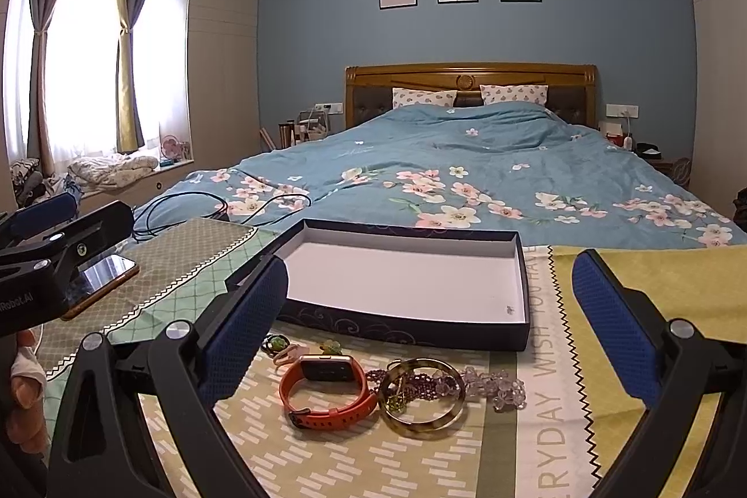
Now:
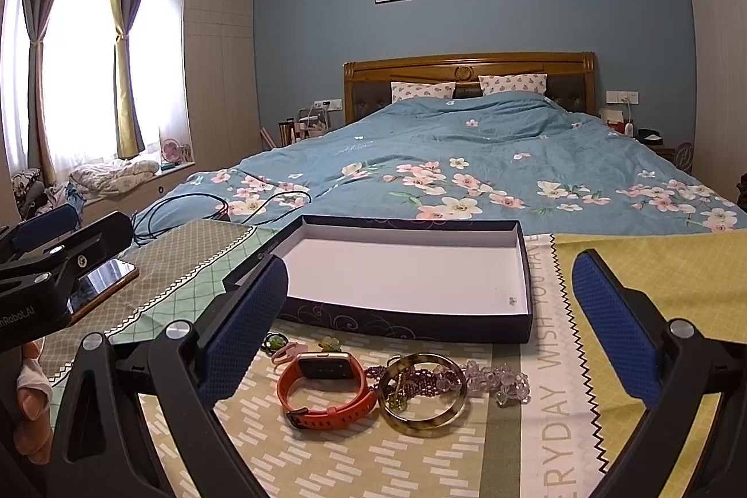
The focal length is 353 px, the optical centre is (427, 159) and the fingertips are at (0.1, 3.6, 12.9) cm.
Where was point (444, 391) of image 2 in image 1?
[443, 395]
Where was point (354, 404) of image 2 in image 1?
[355, 406]
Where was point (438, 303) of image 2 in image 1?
[437, 309]
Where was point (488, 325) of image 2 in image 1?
[486, 332]
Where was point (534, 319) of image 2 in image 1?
[531, 328]
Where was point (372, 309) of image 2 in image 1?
[372, 314]
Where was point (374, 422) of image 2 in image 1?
[374, 423]
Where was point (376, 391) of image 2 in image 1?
[376, 394]
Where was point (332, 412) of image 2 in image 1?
[333, 413]
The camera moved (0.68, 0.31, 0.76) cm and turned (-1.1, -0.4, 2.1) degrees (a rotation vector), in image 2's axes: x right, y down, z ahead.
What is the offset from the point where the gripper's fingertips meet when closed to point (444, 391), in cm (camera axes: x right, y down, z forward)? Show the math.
Match in image 1: (443, 395)
Lens distortion: significant, but it mostly cancels in the depth
Corrected for the turn = (443, 395) rotated by (1.1, 0.4, -2.1) degrees = (454, 385)
Shift in x = 454 − 444 = 10 px
Pixels from centre = 454 − 427 = 27 px
Depth = (focal length × move right − pixels from centre × move ahead) ÷ shift = (353 × 0.68 − 27 × 0.76) ÷ 10 = (240.04 − 20.52) ÷ 10 = 219.52 ÷ 10 = 22.0 cm
Right of the camera ≈ 1.3 cm
Down from the camera ≈ 17.2 cm
From the fingertips = (right, down, depth) − fingertips = (1.3, 17.2, 22.0) − (0.1, 3.6, 12.9) = (1.2, 13.6, 9.1) cm
Would closing now pinch that exact spot? no
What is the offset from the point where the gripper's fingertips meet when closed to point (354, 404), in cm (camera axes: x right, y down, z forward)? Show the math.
Match in image 1: (355, 406)
Lens distortion: too large to triangulate
Depth ≈ 18.8 cm
Right of the camera ≈ -4.9 cm
Down from the camera ≈ 16.2 cm
From the fingertips = (right, down, depth) − fingertips = (-4.9, 16.2, 18.8) − (0.1, 3.6, 12.9) = (-5.0, 12.6, 5.9) cm
Would closing now pinch that exact spot? no
